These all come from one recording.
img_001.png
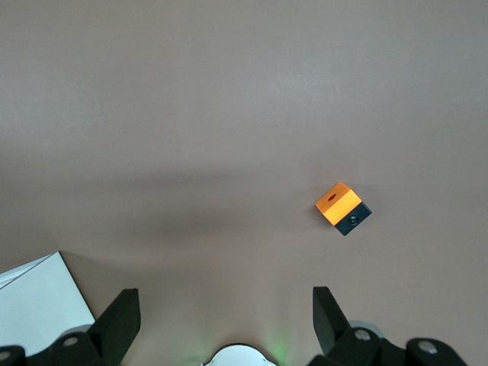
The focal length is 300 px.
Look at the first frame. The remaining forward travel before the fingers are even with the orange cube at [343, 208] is 39.7cm.
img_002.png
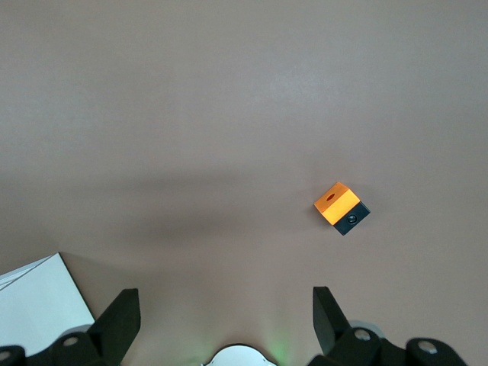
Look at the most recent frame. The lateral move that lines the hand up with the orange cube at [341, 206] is 19.8cm to the right.
